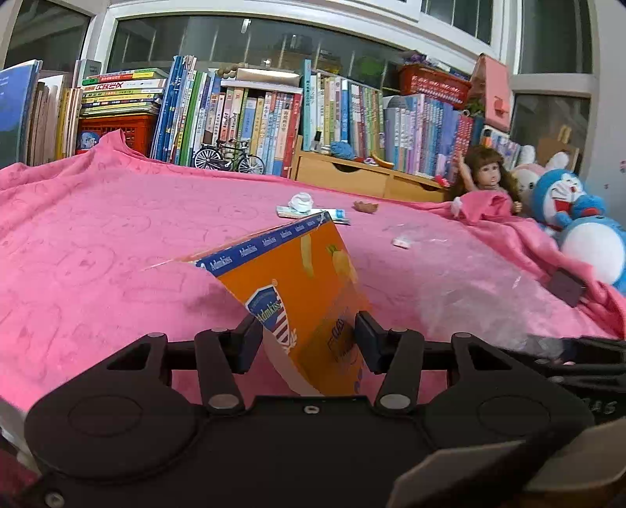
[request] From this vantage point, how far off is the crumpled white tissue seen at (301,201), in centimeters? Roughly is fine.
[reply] Maybe 48 centimeters.
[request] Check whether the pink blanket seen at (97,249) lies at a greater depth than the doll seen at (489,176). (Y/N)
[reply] N
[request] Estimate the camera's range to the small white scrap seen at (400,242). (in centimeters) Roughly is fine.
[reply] Depth: 43 centimeters.
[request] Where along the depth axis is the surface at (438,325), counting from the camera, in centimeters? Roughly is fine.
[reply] The surface at (438,325) sits about 25 centimeters away.
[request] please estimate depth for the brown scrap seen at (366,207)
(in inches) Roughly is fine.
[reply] Estimated at 23 inches.
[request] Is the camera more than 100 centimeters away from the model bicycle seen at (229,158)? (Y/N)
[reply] N
